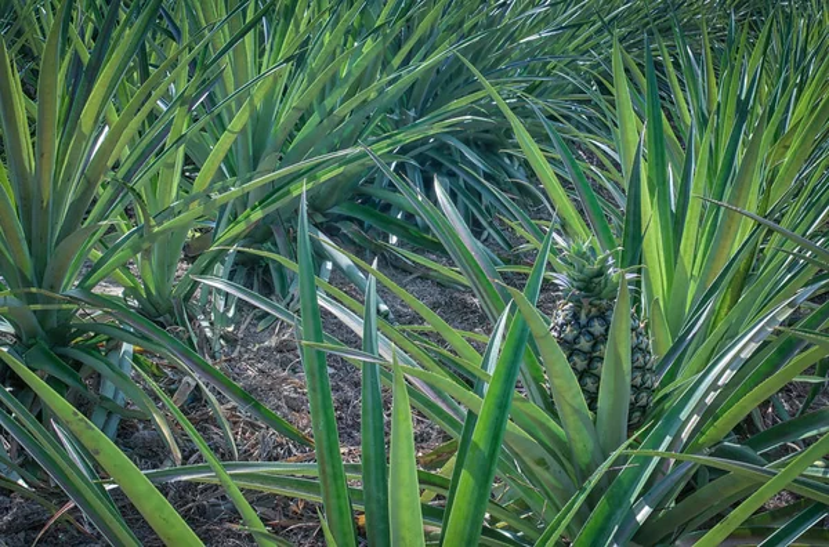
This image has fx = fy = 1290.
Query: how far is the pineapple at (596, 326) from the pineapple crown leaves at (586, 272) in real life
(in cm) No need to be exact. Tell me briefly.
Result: Estimated: 7 cm.
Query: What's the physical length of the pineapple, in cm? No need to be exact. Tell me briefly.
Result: 24 cm or so.
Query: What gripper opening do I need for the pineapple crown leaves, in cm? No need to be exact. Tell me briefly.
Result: 8 cm wide.
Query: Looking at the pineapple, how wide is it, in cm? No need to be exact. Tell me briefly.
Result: Around 10 cm, I'd say.
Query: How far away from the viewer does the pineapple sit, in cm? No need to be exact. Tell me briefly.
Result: Depth: 162 cm.
